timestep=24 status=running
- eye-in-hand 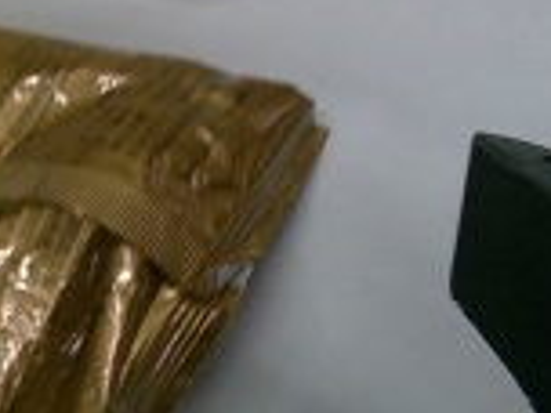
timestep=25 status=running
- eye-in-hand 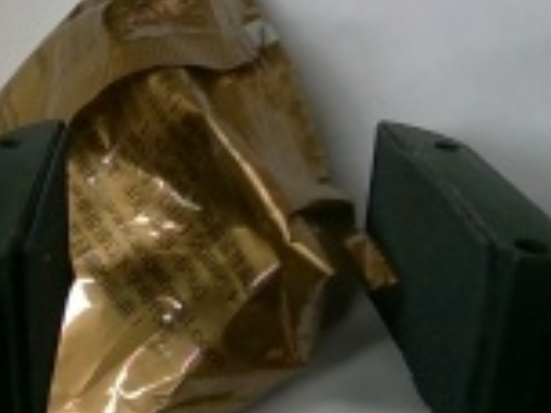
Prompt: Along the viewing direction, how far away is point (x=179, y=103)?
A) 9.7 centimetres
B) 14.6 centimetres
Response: A) 9.7 centimetres

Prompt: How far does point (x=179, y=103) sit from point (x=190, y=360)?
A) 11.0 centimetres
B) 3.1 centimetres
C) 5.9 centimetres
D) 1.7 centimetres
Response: B) 3.1 centimetres

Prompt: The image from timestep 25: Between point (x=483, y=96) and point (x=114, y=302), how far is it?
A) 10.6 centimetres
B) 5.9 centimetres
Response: B) 5.9 centimetres

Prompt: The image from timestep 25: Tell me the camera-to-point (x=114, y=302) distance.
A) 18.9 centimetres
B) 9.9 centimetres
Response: B) 9.9 centimetres

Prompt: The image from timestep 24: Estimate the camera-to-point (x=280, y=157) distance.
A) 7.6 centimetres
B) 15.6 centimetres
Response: B) 15.6 centimetres

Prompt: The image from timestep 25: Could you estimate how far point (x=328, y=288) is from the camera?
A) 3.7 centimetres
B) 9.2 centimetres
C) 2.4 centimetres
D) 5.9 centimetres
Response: B) 9.2 centimetres

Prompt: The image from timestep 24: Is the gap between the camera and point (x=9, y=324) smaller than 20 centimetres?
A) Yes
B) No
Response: A) Yes

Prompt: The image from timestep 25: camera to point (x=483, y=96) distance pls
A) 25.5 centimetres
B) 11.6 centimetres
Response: B) 11.6 centimetres

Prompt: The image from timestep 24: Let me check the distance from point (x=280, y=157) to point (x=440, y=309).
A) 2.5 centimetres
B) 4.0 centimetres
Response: B) 4.0 centimetres

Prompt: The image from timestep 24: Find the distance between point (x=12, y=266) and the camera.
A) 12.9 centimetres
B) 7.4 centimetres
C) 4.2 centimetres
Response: A) 12.9 centimetres

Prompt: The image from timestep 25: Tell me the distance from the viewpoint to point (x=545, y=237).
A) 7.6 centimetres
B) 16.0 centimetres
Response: A) 7.6 centimetres

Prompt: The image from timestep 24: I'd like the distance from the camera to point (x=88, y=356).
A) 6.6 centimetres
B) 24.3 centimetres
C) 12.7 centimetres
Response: C) 12.7 centimetres

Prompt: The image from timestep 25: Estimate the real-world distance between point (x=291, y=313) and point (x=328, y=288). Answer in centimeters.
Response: 0.5 centimetres.

